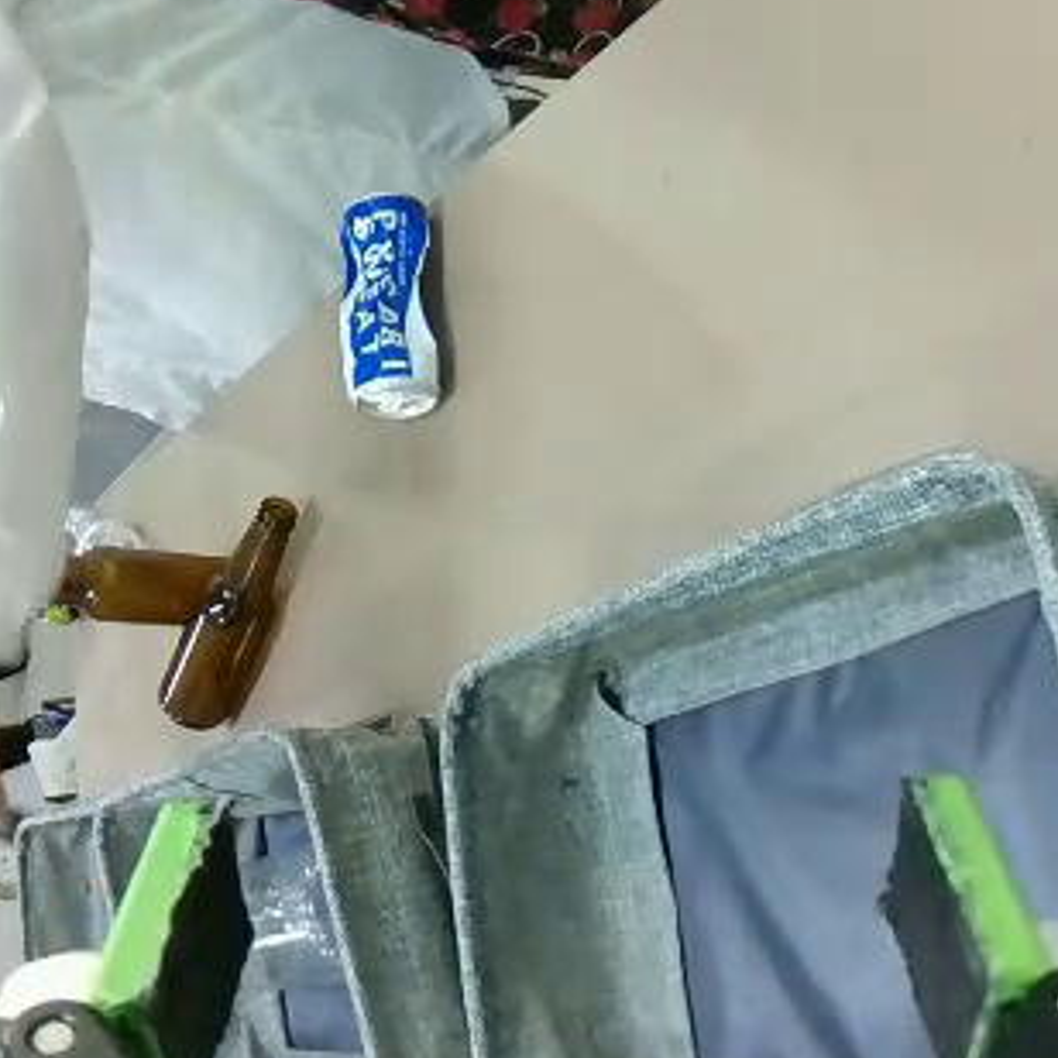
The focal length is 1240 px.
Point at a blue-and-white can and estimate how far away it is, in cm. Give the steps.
Location: (393, 379)
Endpoints: (342, 310), (425, 305)
Size in the image = sqrt((425 - 342)^2 + (310 - 305)^2) = 83 px
Actual size ≈ 4.9 cm
Distance from the camera = focal length * actual size / size in the image = 1240 * 4.9 / 83 = 73.2 cm
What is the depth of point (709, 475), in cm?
53.3
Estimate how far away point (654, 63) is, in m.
0.596
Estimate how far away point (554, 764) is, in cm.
53.6
